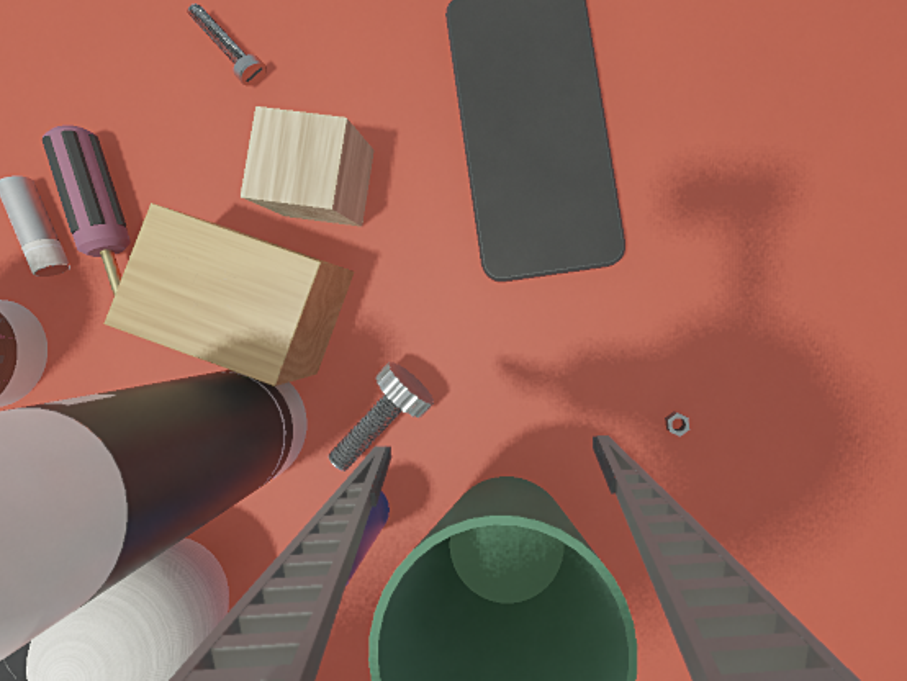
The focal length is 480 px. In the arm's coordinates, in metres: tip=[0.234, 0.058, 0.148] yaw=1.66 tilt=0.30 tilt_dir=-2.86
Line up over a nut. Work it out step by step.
Nut: pixel (683, 426)
Going straight down, the gripper lands at: (501, 395)
Error right in the picture ≈ 0.088 m
Error up in the picture ≈ -0.017 m
Picture right, in the arm's axes = (cos(yaw), sin(yaw)) = (cos(1.66), sin(1.66)) = (-0.089, 0.996)
Picture up, in the arm's axes = (-sin(yaw), cos(yaw)) = (-0.996, -0.089)
Move = error right × picture right + error up × picture up = 0.088 × (-0.089, 0.996) + (-0.017) × (-0.996, -0.089) = (0.009, 0.089) m
Goal = tip + move = (0.234, 0.058) + (0.009, 0.089) = (0.243, 0.147) m
Distance to move = √(0.009² + 0.089²) = 0.089 m
Already lined up (within 0.02 m)? 0.089 ≥ 0.02, so no
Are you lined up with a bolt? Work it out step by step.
Bolt: pixel (380, 416)
Going straight down, the gripper lands at: (501, 395)
Error right in the picture ≈ -0.055 m
Error up in the picture ≈ -0.004 m
Picture right, in the arm's axes = (cos(yaw), sin(yaw)) = (cos(1.66), sin(1.66)) = (-0.089, 0.996)
Picture up, in the arm's axes = (-sin(yaw), cos(yaw)) = (-0.996, -0.089)
Move = error right × picture right + error up × picture up = -0.055 × (-0.089, 0.996) + (-0.004) × (-0.996, -0.089) = (0.009, -0.054) m
Goal = tip + move = (0.234, 0.058) + (0.009, -0.054) = (0.243, 0.004) m
Distance to move = √(0.009² + (-0.054)²) = 0.055 m
Lined up (within 0.02 m)? 0.055 ≥ 0.02, so no
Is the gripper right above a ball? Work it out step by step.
Ball: pixel (138, 622)
Going straight down, the gripper lands at: (501, 395)
Error right in the picture ≈ -0.137 m
Error up in the picture ≈ -0.070 m
Picture right, in the arm's axes = (cos(yaw), sin(yaw)) = (cos(1.66), sin(1.66)) = (-0.089, 0.996)
Picture up, in the arm's axes = (-sin(yaw), cos(yaw)) = (-0.996, -0.089)
Move = error right × picture right + error up × picture up = -0.137 × (-0.089, 0.996) + (-0.070) × (-0.996, -0.089) = (0.082, -0.130) m
Goal = tip + move = (0.234, 0.058) + (0.082, -0.130) = (0.316, -0.072) m
Distance to move = √(0.082² + (-0.130)²) = 0.154 m
Lined up (within 0.02 m)? 0.154 ≥ 0.02, so no
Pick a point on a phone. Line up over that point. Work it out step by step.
Phone: pixel (534, 131)
Going straight down, the gripper lands at: (501, 395)
Error right in the picture ≈ 0.022 m
Error up in the picture ≈ 0.130 m
Picture right, in the arm's axes = (cos(yaw), sin(yaw)) = (cos(1.66), sin(1.66)) = (-0.089, 0.996)
Picture up, in the arm's axes = (-sin(yaw), cos(yaw)) = (-0.996, -0.089)
Move = error right × picture right + error up × picture up = 0.022 × (-0.089, 0.996) + 0.130 × (-0.996, -0.089) = (-0.131, 0.010) m
Goal = tip + move = (0.234, 0.058) + (-0.131, 0.010) = (0.103, 0.068) m
Distance to move = √((-0.131)² + 0.010²) = 0.131 m
Already lined up (within 0.02 m)? 0.131 ≥ 0.02, so no
